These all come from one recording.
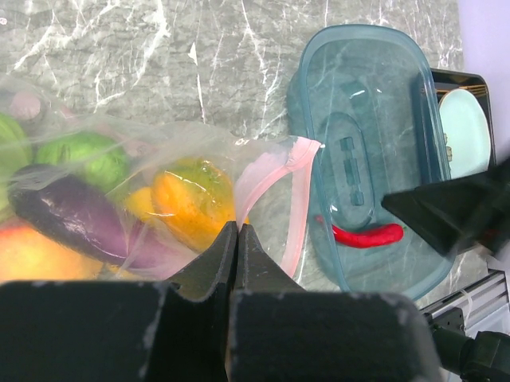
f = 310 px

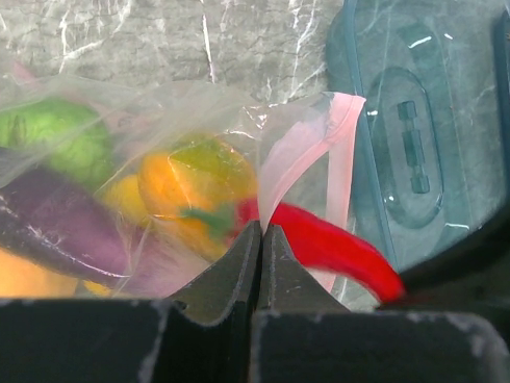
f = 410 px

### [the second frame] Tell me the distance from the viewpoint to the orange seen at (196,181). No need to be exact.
I'd estimate 22 cm.

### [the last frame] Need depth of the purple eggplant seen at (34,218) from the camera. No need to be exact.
It's roughly 22 cm from the lens.

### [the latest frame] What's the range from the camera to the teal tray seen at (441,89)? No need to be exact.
That's 47 cm.

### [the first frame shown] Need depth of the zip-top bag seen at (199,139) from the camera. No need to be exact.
Roughly 36 cm from the viewpoint.

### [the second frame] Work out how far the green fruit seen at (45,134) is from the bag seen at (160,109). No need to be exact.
roughly 9 cm

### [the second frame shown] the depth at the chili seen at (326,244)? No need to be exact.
Its depth is about 19 cm.

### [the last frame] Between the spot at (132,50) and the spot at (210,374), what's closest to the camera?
The closer one is the spot at (210,374).

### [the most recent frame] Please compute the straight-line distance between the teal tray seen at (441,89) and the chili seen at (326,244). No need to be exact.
I get 37 cm.

